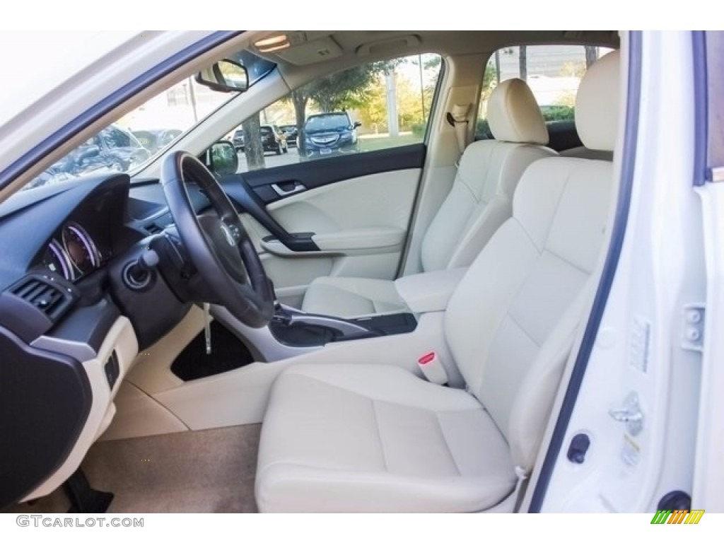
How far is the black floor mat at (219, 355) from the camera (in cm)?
175.5
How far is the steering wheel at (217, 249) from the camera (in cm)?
133.4
